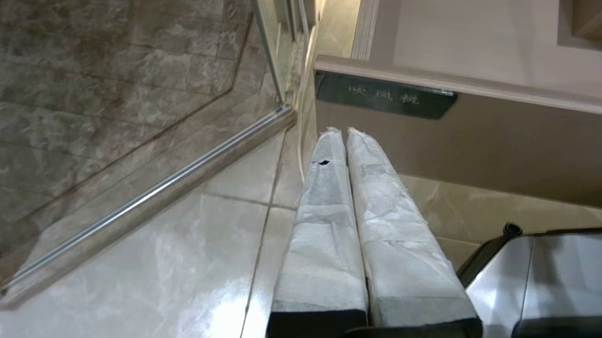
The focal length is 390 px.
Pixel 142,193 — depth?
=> 66.3 centimetres
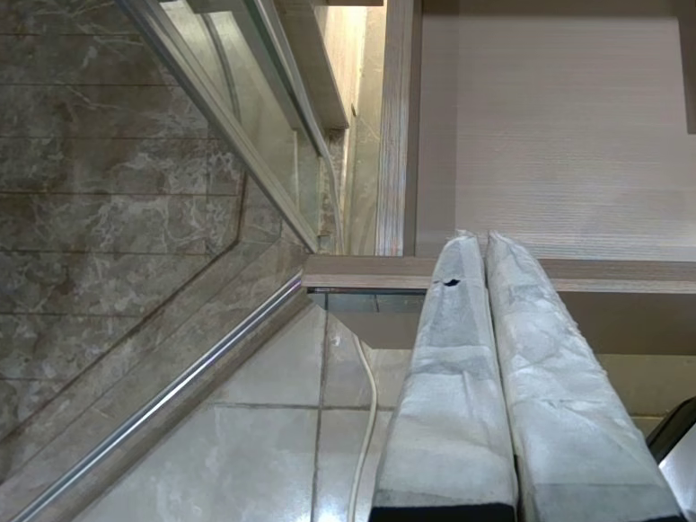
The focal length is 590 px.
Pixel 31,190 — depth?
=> 79.2 centimetres
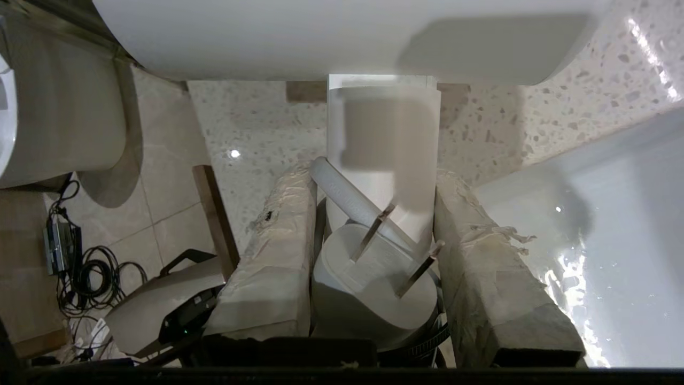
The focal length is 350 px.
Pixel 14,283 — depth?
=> 143.4 centimetres
